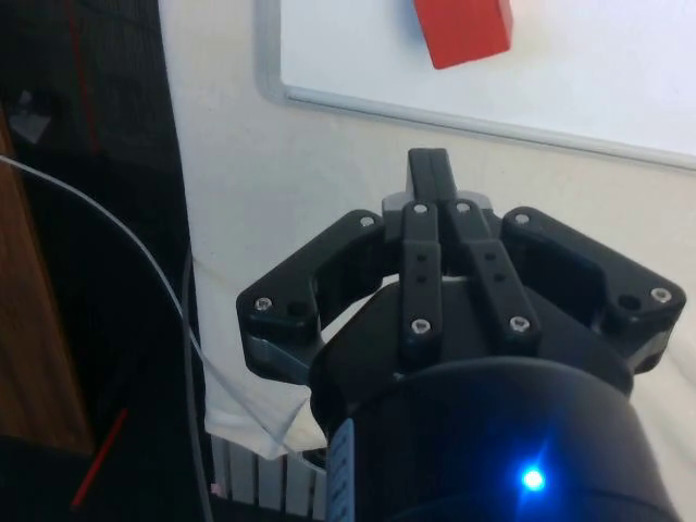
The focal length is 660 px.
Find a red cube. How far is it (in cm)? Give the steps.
Position in the image: (462, 29)
Endpoints: (424, 34), (510, 34)
Size in the image = 510 - 424 = 86 px
True size: about 5.2 cm
Depth = focal length * true size / size in the image = 660 * 5.2 / 86 = 39.9 cm
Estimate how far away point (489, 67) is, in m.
0.478
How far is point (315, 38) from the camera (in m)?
0.489
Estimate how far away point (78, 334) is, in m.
1.222
